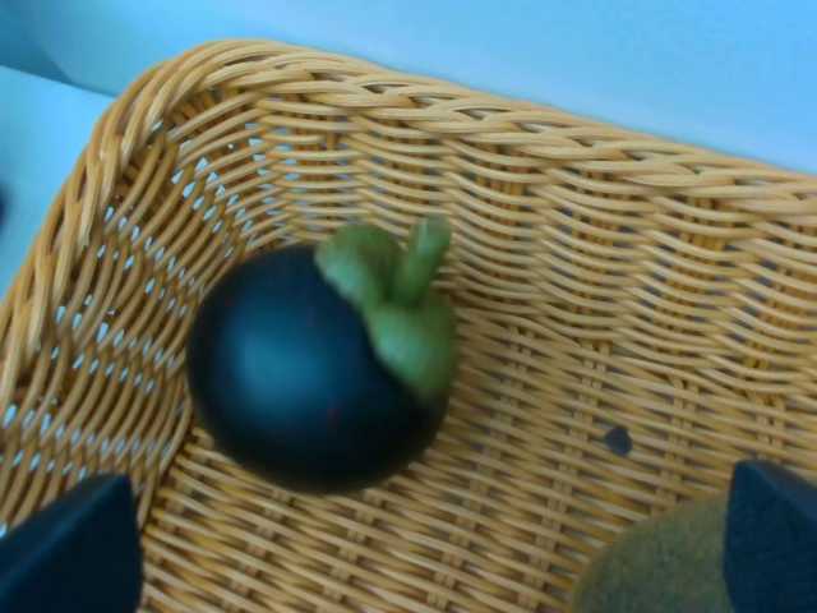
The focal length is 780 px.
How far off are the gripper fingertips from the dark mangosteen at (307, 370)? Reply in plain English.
approx 5.6 centimeters

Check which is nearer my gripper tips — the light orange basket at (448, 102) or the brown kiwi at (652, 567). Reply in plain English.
The brown kiwi.

